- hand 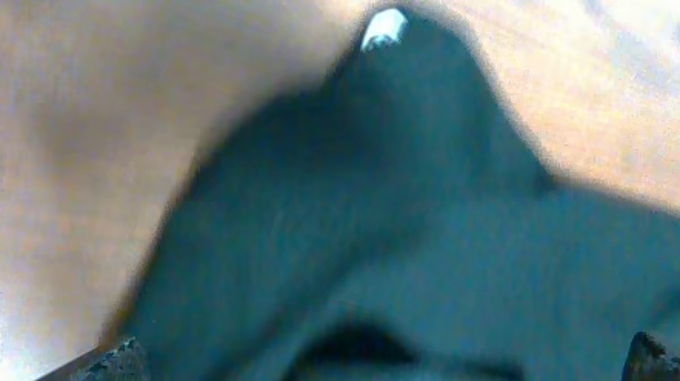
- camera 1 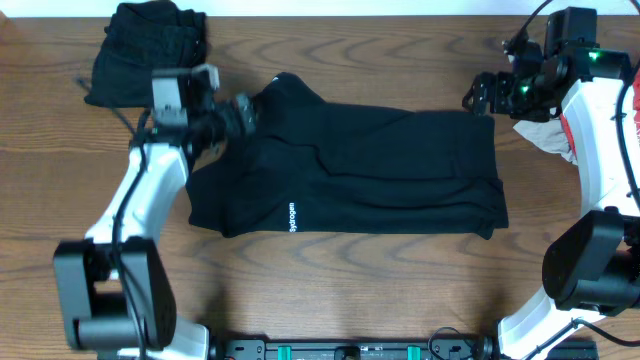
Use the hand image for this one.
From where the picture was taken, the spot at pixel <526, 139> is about 27.9 cm away.
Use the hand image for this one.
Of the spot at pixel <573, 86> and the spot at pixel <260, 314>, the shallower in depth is the spot at pixel <260, 314>.
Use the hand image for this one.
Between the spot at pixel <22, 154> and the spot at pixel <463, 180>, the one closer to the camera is the spot at pixel <22, 154>.
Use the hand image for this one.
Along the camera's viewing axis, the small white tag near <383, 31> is 24.7 cm out.
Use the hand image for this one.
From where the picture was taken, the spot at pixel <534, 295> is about 26.8 cm away.
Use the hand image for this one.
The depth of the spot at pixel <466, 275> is 25.3 cm.
